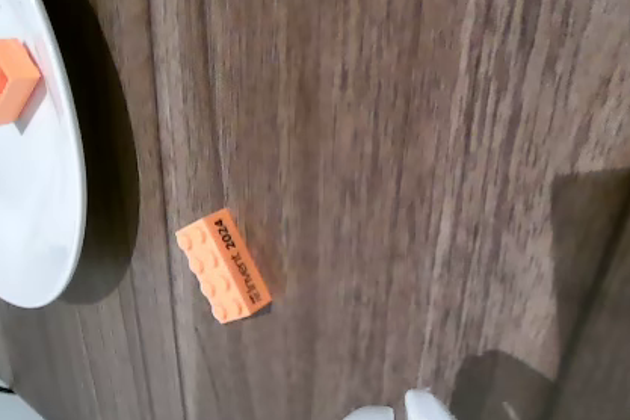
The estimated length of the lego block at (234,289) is 3.5 cm.
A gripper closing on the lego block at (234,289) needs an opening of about 1.9 cm.
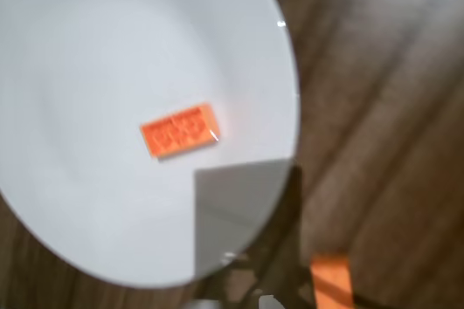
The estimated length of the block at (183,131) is 3.8 cm.
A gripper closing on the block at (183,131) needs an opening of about 1.8 cm.
